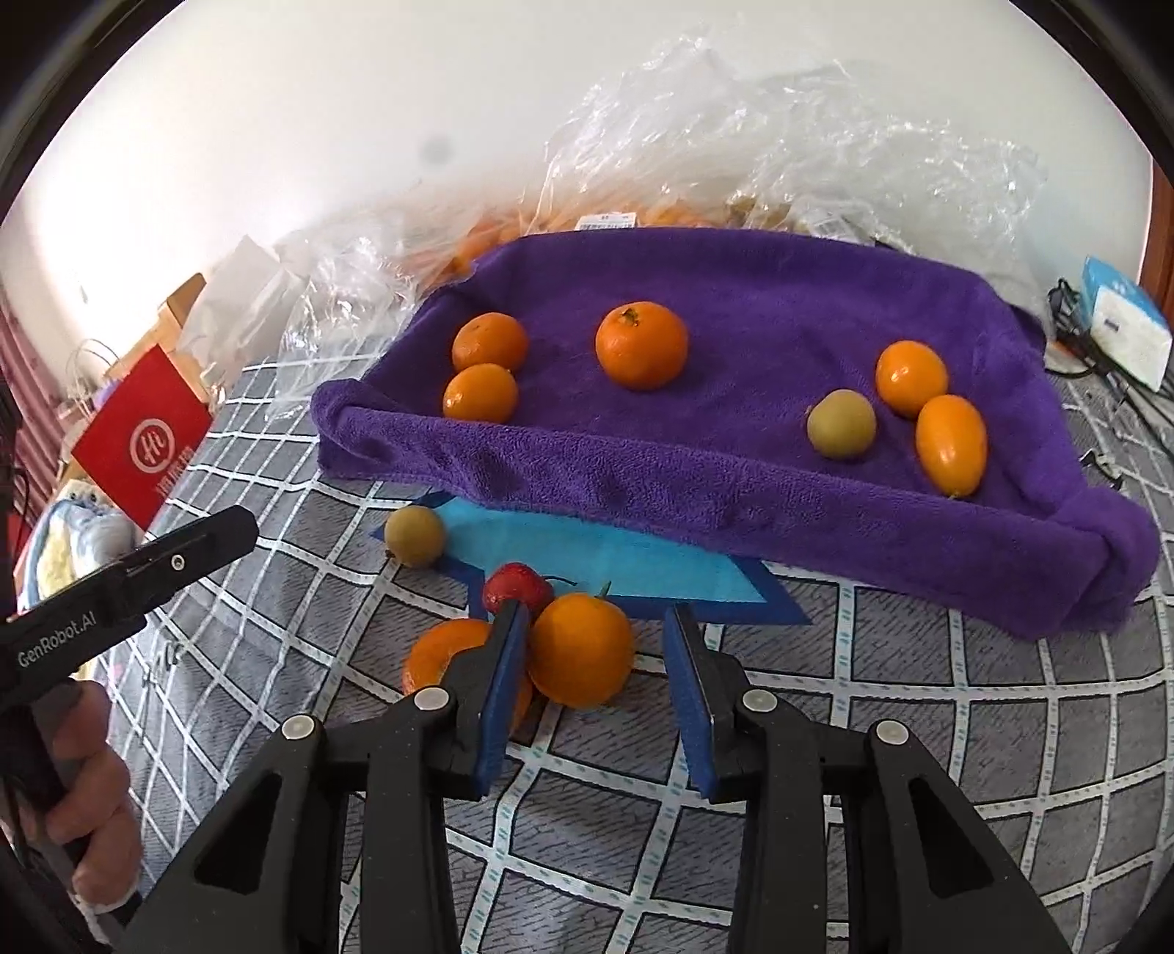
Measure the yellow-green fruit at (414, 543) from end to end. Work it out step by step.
Physical size ≈ 2.4 cm
Edges: (414, 505), (414, 567)
Apparent size = 567 − 505 = 62 px
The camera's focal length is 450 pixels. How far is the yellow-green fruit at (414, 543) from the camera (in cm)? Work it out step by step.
Distance = focal length × physical size ÷ apparent size = 450 × 2.4 ÷ 62 = 17.4 cm
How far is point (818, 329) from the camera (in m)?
0.210
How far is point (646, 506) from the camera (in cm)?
14.9
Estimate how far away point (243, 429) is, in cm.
29.4
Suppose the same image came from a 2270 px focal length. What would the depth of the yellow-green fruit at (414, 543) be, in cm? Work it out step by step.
Distance = focal length × physical size ÷ apparent size = 2270 × 2.4 ÷ 62 = 87.9 cm
